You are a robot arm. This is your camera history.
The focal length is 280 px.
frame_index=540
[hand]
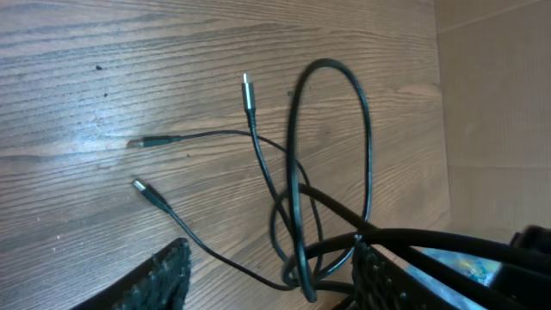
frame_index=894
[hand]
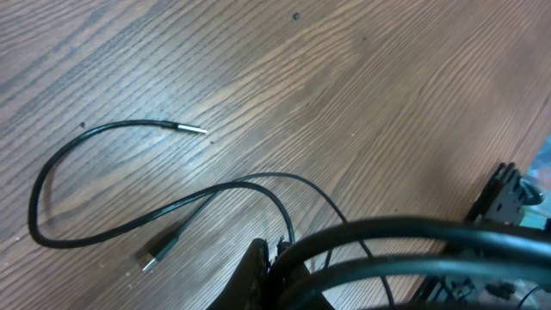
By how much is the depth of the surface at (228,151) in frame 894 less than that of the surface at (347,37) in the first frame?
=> 224 mm
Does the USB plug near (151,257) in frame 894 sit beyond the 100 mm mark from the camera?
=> yep
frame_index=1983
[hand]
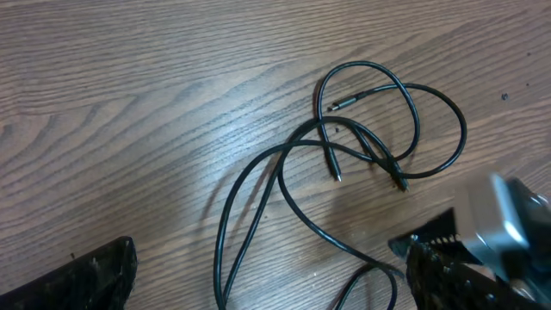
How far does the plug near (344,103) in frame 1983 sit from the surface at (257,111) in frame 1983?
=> 92 mm
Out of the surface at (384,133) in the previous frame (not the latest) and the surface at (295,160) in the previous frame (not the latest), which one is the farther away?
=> the surface at (384,133) in the previous frame (not the latest)
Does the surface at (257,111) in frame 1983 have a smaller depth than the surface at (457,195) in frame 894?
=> yep
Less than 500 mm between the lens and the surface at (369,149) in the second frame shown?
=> yep
